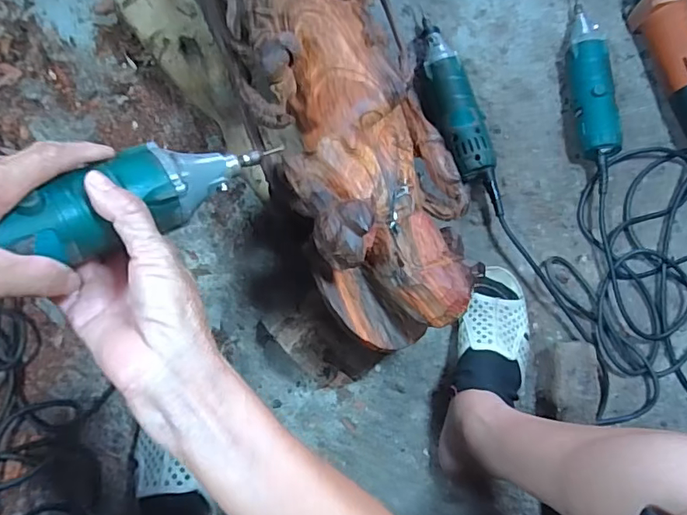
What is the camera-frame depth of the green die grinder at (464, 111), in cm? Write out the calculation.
Edge pixels: (424, 20), (480, 176)
Physical size across the line of sight ~ 20.6 cm
Size in the image = sqrt((480 - 424)**2 + (176 - 20)**2) = 166 px
Focal length ~ 510 px
Depth = focal length * physical size / size in the image = 510 * 20.6 / 166 = 63.3 cm
